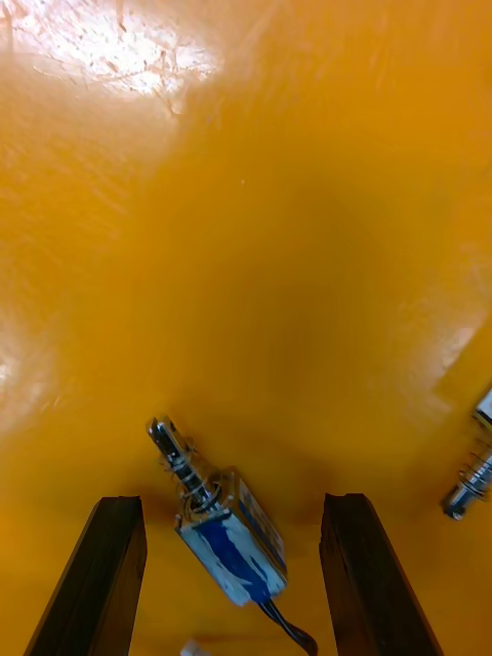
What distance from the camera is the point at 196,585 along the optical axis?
118mm

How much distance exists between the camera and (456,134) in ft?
0.25

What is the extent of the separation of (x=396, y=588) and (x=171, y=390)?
2.37 inches

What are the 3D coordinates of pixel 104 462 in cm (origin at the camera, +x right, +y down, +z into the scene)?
(-3.3, 3.6, 10.1)

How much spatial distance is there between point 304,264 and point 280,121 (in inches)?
1.11

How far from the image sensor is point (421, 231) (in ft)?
0.28

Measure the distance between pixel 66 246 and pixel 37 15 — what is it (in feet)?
0.13

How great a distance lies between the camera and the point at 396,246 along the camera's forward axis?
85 mm

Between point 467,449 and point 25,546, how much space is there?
4.79 inches

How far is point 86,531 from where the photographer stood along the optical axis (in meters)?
0.09

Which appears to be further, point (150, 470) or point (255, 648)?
point (255, 648)

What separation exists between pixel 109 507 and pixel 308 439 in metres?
0.05

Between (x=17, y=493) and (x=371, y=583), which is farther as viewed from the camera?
(x=17, y=493)

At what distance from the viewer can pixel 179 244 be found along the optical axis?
0.08 m

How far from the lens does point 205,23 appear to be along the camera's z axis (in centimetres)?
6.9

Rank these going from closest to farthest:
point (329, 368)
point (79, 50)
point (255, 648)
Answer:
point (79, 50), point (329, 368), point (255, 648)

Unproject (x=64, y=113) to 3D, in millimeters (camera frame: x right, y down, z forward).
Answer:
(-31, -37, 73)

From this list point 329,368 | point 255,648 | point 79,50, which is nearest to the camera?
point 79,50

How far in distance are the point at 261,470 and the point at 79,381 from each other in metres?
0.05

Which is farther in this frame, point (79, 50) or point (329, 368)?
point (329, 368)

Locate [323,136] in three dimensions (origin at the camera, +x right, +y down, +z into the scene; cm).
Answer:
(1.7, -3.5, 7.7)

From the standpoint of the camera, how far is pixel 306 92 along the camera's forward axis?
2.90 inches

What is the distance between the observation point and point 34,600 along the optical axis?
117mm
